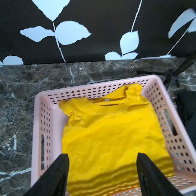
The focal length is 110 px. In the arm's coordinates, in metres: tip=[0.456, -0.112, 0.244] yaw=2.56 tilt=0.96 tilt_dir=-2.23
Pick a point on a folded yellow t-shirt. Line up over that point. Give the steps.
Folded yellow t-shirt: pixel (109, 133)
Going straight down, the gripper lands at: (94, 158)
Error right in the picture ~ 0.039 m
Error up in the picture ~ 0.058 m
Picture right, in the arm's axes = (cos(yaw), sin(yaw)) = (cos(2.56), sin(2.56)) = (-0.836, 0.549)
Picture up, in the arm's axes = (-sin(yaw), cos(yaw)) = (-0.549, -0.836)
Move = error right * picture right + error up * picture up = 0.039 * (-0.836, 0.549) + 0.058 * (-0.549, -0.836) = (-0.064, -0.027) m
Goal = tip + move = (0.456, -0.112) + (-0.064, -0.027) = (0.392, -0.139) m
Distance to move = sqrt((-0.064)**2 + (-0.027)**2) = 0.069 m
Lined up already (within 0.02 m)? 0.069 >= 0.02, so no
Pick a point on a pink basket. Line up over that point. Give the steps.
Pink basket: pixel (37, 119)
Going straight down, the gripper lands at: (94, 158)
Error right in the picture ~ -0.130 m
Error up in the picture ~ 0.072 m
Picture right, in the arm's axes = (cos(yaw), sin(yaw)) = (cos(2.56), sin(2.56)) = (-0.836, 0.549)
Picture up, in the arm's axes = (-sin(yaw), cos(yaw)) = (-0.549, -0.836)
Move = error right * picture right + error up * picture up = -0.130 * (-0.836, 0.549) + 0.072 * (-0.549, -0.836) = (0.069, -0.132) m
Goal = tip + move = (0.456, -0.112) + (0.069, -0.132) = (0.525, -0.244) m
Distance to move = sqrt(0.069**2 + (-0.132)**2) = 0.149 m
Lined up already (within 0.02 m)? 0.149 >= 0.02, so no
